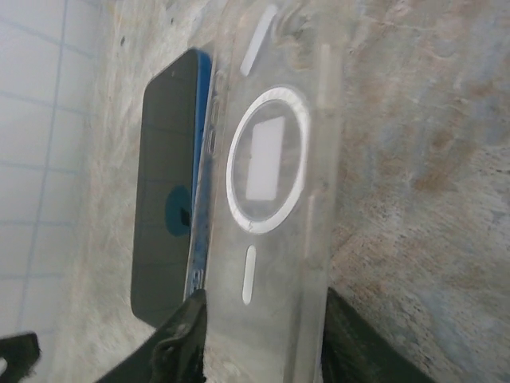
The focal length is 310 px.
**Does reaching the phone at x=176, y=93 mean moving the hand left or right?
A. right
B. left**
B

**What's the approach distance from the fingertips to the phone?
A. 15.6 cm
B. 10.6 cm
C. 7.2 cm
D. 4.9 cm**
B

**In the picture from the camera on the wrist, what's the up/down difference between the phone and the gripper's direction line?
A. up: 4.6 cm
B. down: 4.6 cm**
A

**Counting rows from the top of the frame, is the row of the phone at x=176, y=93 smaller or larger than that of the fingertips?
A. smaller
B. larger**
A

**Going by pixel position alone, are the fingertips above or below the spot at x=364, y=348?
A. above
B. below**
A

